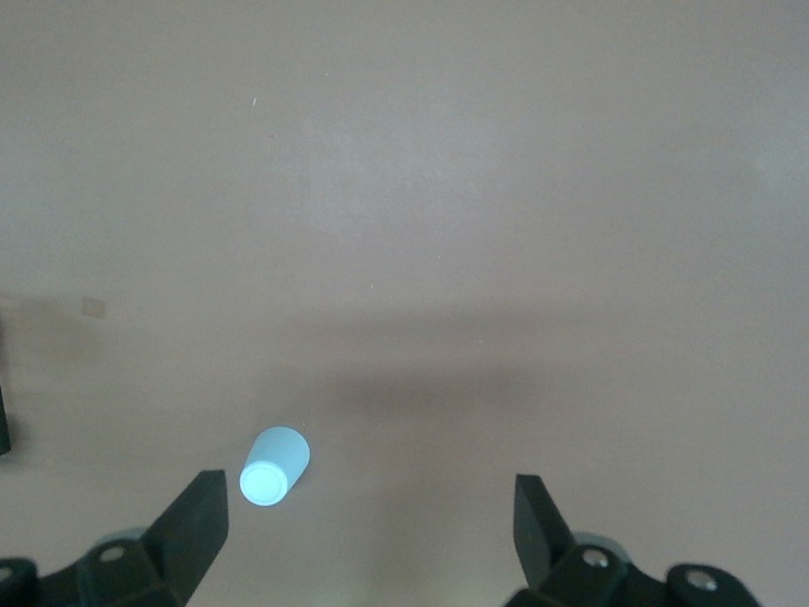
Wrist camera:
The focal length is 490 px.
**Give your best guess for how wide the light blue cup @ x=276, y=462 is. (Unit: m)**
Around 0.065 metres.

**depth of the light blue cup @ x=276, y=462
(Unit: m)**
Around 0.576 metres.

**what length is the light blue cup @ x=276, y=462
(Unit: m)**
Around 0.099 metres.

